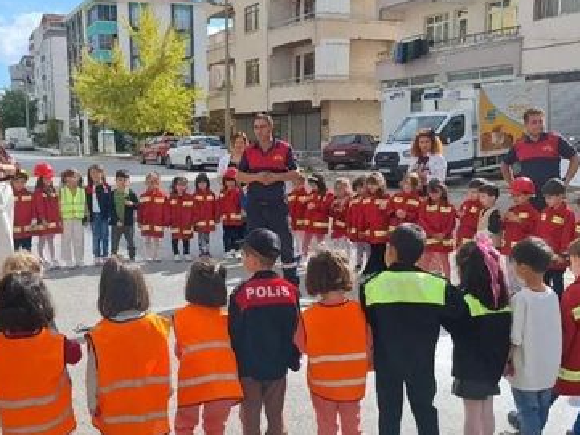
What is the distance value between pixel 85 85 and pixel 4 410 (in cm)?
4191

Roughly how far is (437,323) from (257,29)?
3816 centimetres

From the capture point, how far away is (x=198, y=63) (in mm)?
67128

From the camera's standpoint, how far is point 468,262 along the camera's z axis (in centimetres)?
383

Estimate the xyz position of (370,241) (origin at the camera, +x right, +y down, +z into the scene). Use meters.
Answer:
(0.96, 0.29, 8.55)

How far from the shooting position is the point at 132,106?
137 ft

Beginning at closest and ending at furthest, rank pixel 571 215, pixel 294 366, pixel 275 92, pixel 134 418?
pixel 134 418 → pixel 294 366 → pixel 571 215 → pixel 275 92

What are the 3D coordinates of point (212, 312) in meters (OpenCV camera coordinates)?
(-0.40, 0.49, 3.62)

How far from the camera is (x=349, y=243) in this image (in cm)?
993

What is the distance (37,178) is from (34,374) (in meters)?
6.79

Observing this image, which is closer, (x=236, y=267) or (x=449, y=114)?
(x=236, y=267)

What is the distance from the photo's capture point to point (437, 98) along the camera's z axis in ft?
73.8

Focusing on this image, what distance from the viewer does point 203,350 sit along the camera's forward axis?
355 centimetres

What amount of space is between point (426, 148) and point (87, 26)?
6610 centimetres

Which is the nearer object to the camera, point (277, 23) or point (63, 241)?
point (63, 241)

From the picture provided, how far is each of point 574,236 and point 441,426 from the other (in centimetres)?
287

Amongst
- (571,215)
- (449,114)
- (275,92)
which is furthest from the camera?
(275,92)

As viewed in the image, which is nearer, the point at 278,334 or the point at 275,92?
the point at 278,334

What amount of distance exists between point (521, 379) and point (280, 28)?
1411 inches

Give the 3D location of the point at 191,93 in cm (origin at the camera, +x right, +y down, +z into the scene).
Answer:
(-605, -762, 4281)

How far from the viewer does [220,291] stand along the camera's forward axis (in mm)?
3633

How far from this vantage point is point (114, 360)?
10.3 feet

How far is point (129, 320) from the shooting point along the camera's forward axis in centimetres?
318
